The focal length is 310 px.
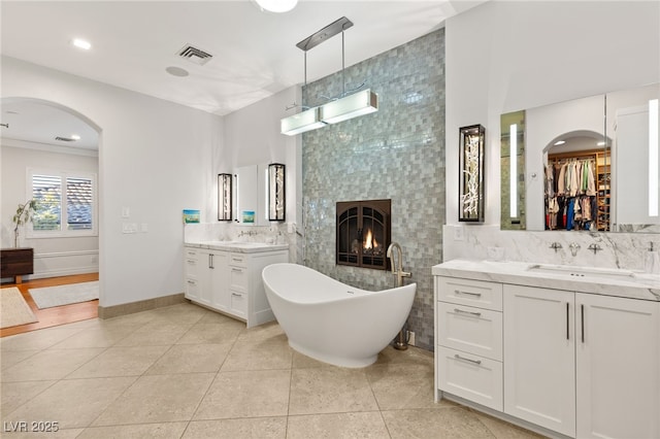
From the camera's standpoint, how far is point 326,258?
12.0ft

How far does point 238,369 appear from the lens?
2496mm

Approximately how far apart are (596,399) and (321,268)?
262 cm

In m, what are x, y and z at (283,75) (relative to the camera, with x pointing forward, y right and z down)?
(3.61, -0.55, -1.68)

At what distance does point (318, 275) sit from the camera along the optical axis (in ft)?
11.1

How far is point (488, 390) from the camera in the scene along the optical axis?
182cm

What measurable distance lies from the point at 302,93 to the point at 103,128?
2479 mm

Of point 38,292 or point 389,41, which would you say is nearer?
point 389,41

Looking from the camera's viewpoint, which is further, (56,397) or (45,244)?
(45,244)

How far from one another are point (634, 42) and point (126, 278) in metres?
5.22

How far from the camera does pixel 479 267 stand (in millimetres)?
1988

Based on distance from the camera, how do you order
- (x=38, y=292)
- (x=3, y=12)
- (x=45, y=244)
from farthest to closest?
(x=45, y=244) > (x=38, y=292) > (x=3, y=12)

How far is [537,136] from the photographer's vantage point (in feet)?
7.17

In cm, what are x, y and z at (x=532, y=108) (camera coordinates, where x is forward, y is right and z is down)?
(221, 145, -79)

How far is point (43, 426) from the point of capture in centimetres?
181

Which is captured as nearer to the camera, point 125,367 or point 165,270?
point 125,367

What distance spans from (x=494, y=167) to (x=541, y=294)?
1.07 m

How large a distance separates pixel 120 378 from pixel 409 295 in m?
2.29

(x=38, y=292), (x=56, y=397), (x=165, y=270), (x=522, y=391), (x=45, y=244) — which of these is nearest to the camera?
(x=522, y=391)

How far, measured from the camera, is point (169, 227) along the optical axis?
440 cm

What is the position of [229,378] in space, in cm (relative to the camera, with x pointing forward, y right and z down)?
(235, -76, 121)

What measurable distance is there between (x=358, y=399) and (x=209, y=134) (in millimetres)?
4326

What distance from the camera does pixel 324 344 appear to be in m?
2.51
